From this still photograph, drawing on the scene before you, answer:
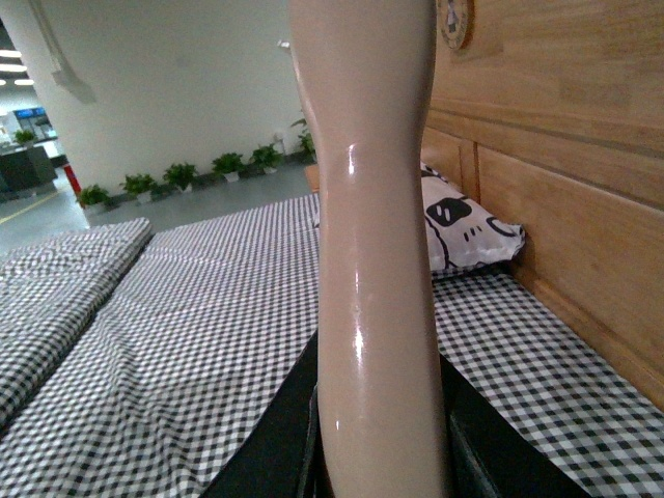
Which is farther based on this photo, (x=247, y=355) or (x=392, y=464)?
(x=247, y=355)

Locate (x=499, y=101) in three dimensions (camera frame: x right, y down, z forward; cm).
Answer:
(29.8, -27.2, 72.9)

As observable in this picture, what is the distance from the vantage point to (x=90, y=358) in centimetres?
89.7

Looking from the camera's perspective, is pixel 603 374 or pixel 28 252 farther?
pixel 28 252

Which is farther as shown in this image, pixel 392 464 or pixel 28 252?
pixel 28 252

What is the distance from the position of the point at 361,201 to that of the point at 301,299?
0.858 m

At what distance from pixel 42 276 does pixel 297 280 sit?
0.810 meters

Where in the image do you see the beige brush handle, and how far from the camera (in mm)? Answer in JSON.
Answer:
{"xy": [374, 260], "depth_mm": 83}

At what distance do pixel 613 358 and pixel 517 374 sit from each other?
0.131 metres

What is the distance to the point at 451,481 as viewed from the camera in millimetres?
70

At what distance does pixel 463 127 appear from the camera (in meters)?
0.899

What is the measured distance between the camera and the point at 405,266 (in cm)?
8.3

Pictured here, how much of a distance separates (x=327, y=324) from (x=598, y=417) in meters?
0.567

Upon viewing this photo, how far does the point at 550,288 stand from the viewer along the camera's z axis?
2.287 feet

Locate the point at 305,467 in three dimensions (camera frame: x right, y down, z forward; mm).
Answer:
(-4, 33, 64)

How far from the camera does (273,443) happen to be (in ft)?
0.225

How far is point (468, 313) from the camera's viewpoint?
0.739 metres

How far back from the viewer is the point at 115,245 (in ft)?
4.526
